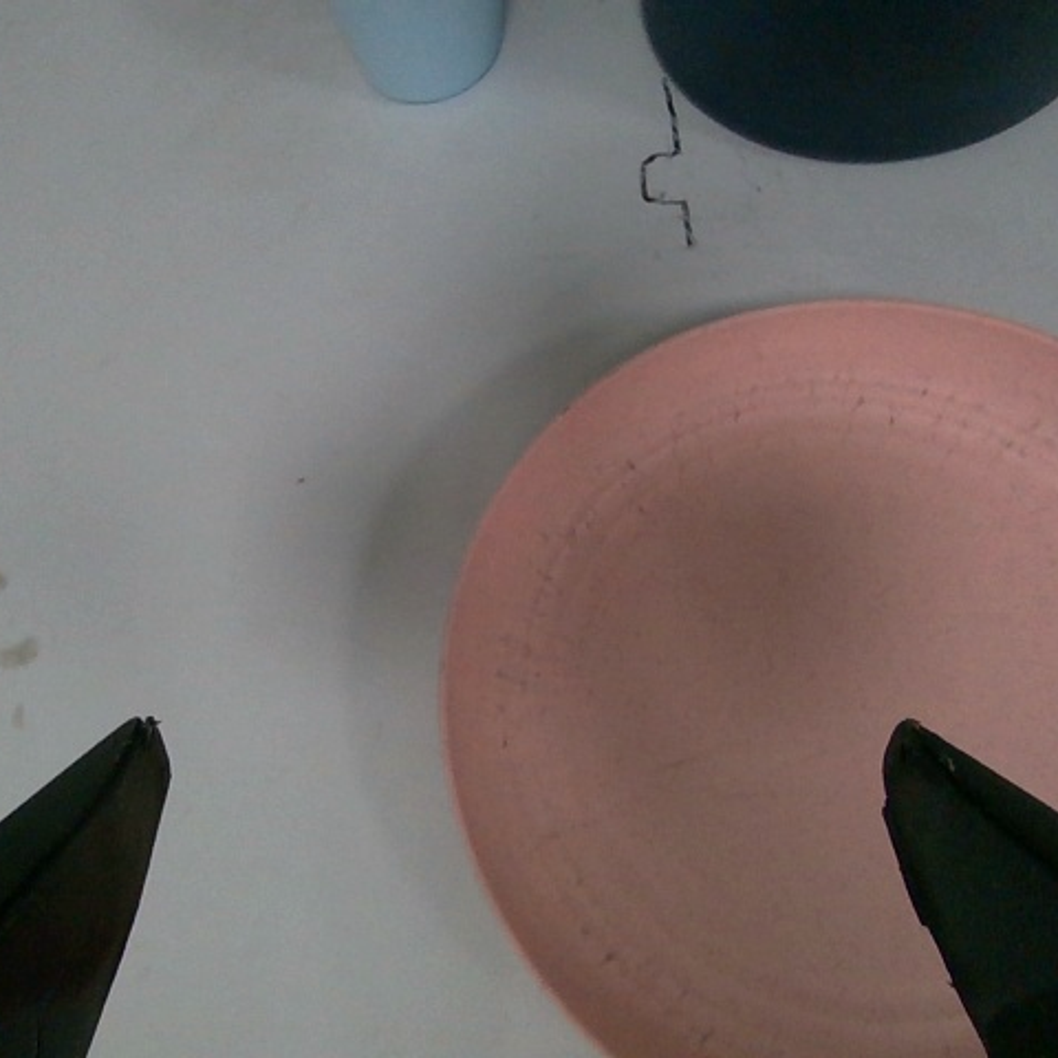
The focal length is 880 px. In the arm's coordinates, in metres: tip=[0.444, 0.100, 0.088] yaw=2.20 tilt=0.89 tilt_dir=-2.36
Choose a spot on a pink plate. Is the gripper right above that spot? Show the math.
Pink plate: at (834, 519)
Spot straight below the gripper: (548, 810)
Gap right in the picture ≈ 0.086 m
Gap up in the picture ≈ 0.082 m
Picture right, in the arm's axes = (cos(yaw), sin(yaw)) = (cos(2.20), sin(2.20)) = (-0.589, 0.808)
Picture up, in the arm's axes = (-sin(yaw), cos(yaw)) = (-0.808, -0.589)
Move = gap right × picture right + gap up × picture up = 0.086 × (-0.589, 0.808) + 0.082 × (-0.808, -0.589) = (-0.117, 0.021) m
Target = tip + move = (0.444, 0.100) + (-0.117, 0.021) = (0.327, 0.121) m
Distance to move = √((-0.117)² + 0.021²) = 0.119 m
Lined up (within 0.02 m)? 0.119 ≥ 0.02, so no
